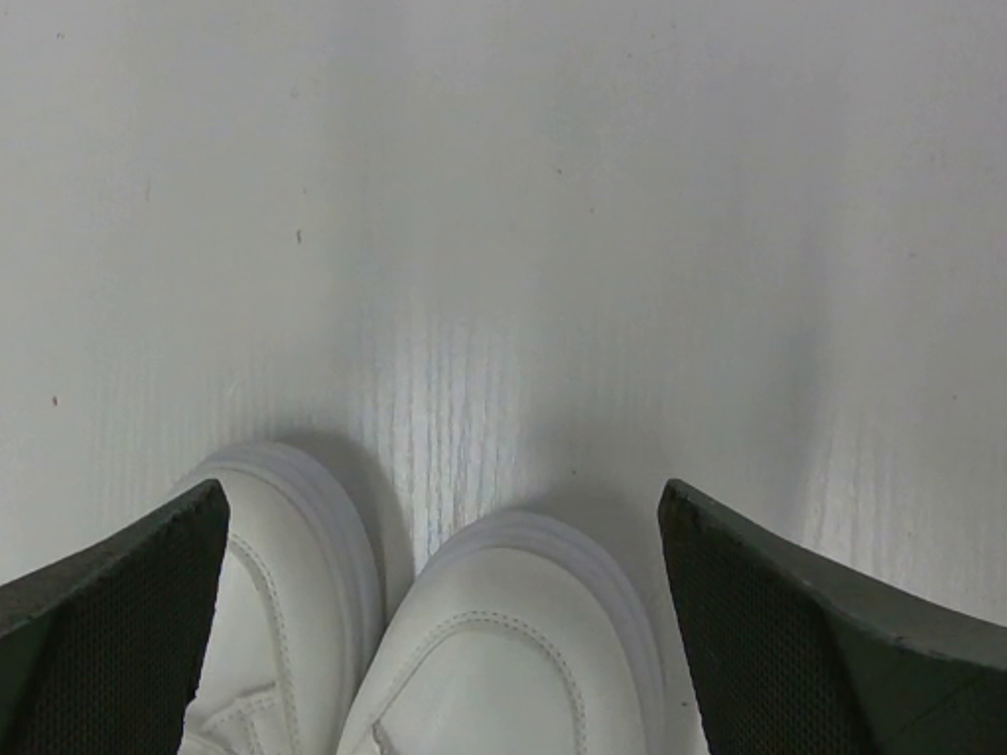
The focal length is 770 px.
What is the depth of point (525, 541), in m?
0.208
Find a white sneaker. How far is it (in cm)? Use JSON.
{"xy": [499, 744], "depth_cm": 18.8}
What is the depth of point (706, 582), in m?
0.122
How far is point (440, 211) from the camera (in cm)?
23.9
